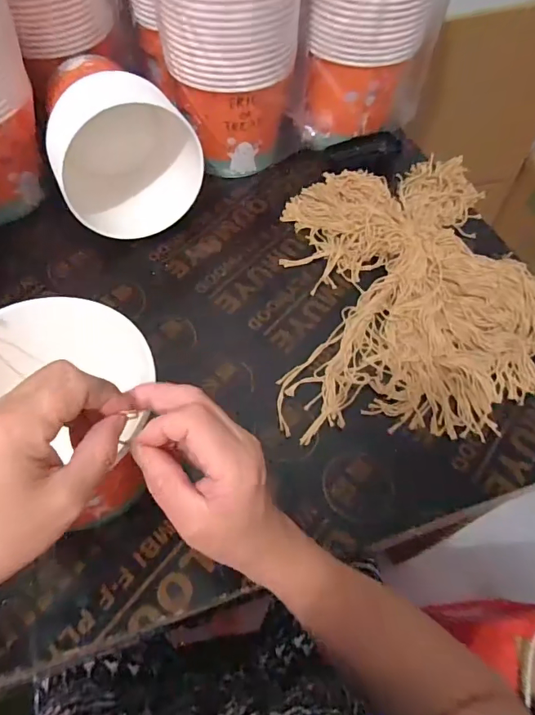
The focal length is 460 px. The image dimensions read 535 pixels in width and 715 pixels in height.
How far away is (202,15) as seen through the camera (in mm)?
469

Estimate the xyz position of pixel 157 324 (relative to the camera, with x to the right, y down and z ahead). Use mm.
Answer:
(-126, -40, 511)

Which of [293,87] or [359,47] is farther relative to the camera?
[293,87]

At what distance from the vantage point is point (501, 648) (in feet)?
2.233

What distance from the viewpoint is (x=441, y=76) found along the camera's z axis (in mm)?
1371

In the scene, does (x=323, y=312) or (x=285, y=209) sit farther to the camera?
(x=285, y=209)

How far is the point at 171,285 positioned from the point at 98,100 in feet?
0.723

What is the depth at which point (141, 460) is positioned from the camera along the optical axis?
0.915ft

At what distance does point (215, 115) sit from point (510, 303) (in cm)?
41.6

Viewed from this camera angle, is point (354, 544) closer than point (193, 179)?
Yes

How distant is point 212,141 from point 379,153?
24.5 cm

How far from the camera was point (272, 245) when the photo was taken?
58.8 cm

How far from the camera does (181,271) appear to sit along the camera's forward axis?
0.557 metres

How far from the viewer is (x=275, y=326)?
518mm

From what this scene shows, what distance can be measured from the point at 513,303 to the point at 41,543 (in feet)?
1.599

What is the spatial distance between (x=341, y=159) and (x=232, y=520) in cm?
57.9

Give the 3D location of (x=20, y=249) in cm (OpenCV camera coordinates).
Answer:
(-34.6, -15.3, 61.3)

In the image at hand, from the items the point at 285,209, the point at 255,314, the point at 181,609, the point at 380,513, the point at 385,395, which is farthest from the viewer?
the point at 285,209

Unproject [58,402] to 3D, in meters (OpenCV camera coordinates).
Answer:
(-0.109, 0.022, 0.232)

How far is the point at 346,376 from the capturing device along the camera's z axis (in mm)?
484

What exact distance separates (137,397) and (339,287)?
332 millimetres

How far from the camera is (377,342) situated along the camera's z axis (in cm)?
50.9

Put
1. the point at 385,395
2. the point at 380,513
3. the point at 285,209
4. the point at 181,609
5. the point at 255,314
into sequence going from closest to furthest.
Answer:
the point at 181,609 < the point at 380,513 < the point at 385,395 < the point at 255,314 < the point at 285,209
